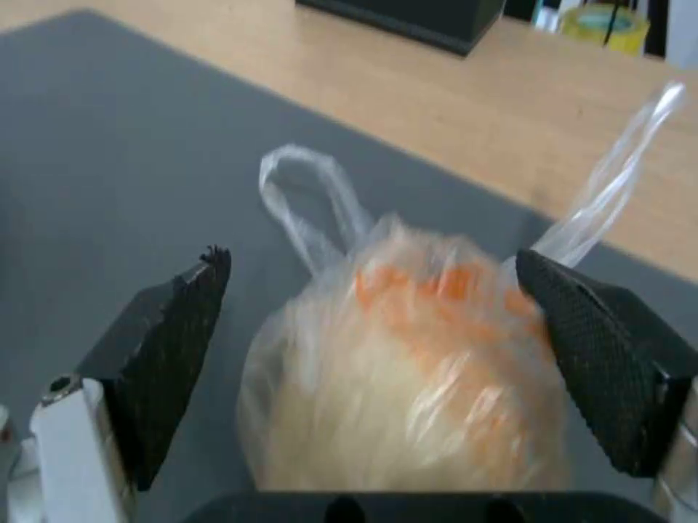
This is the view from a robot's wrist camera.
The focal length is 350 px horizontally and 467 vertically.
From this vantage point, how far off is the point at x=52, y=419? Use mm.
65 mm

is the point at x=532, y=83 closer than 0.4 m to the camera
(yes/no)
yes

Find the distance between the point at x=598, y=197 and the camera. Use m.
0.200 m

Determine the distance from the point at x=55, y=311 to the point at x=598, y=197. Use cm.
27.4 cm

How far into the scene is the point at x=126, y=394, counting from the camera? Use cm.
7.3 cm

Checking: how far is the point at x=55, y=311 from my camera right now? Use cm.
14.9 cm

